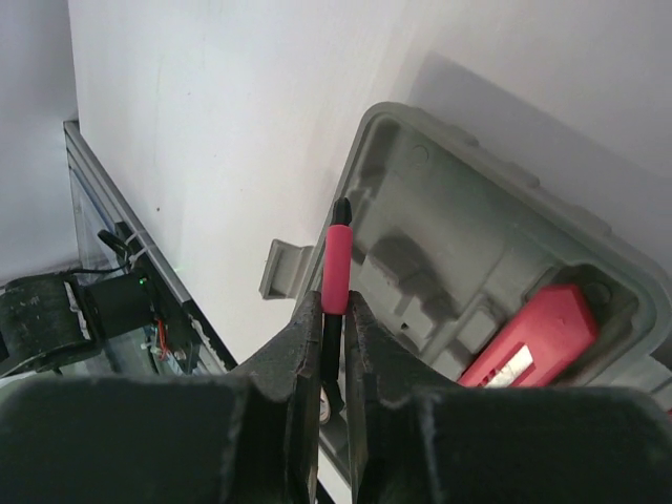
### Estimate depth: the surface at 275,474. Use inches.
About 2.2in.

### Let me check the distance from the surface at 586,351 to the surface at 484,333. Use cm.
Somewhere around 3.7cm.

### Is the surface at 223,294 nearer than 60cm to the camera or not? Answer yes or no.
Yes.

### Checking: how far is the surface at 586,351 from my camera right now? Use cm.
13.4cm or so.

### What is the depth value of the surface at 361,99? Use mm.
About 190mm.

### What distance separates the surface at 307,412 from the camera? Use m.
Roughly 0.074m.

